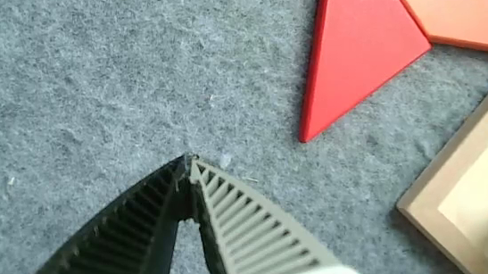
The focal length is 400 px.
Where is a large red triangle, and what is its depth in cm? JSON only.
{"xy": [368, 38], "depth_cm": 16.3}
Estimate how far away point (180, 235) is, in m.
0.16
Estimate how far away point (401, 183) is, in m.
0.17
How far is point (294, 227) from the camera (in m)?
0.09
